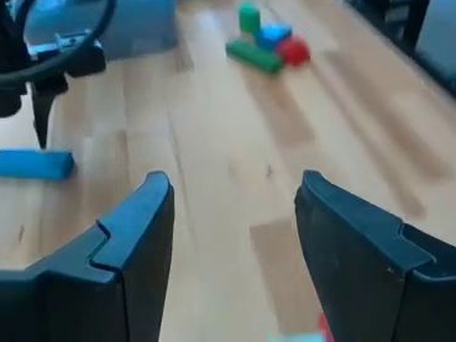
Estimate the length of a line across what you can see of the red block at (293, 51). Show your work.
Physical size: about 3.5 cm
Opposite edges: (283, 41), (304, 62)
Size in pixels = sqrt((304 - 283)^2 + (62 - 41)^2) = 30 px
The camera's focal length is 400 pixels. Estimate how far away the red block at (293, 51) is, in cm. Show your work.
Depth = focal length * physical size / size in pixels = 400 * 3.5 / 30 = 46.7 cm
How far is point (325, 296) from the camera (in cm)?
8.6
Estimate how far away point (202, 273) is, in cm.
28.3
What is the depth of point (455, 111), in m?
0.372
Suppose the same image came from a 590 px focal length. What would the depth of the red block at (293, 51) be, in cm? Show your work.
Depth = focal length * physical size / size in pixels = 590 * 3.5 / 30 = 68.8 cm
